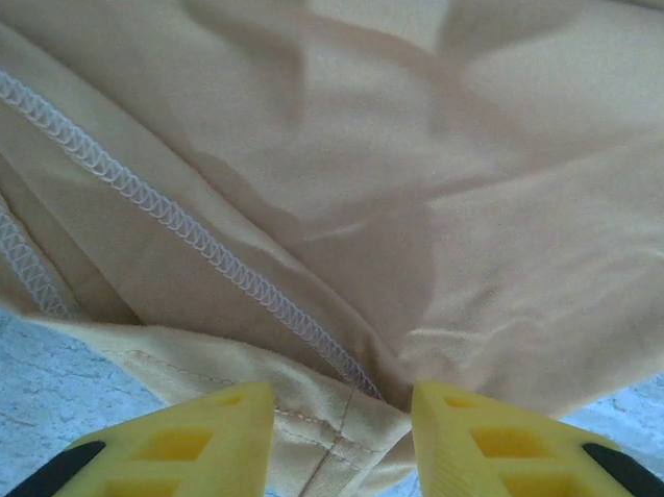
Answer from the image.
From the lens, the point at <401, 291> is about 4.7 in away.
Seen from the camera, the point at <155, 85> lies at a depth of 4.0 in.
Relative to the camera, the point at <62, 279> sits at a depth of 4.3 in.
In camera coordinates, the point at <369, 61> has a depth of 4.0 in.
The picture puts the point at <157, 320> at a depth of 4.4 in.
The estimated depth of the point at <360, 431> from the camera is 4.3 in.
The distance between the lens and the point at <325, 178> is 4.3 in.
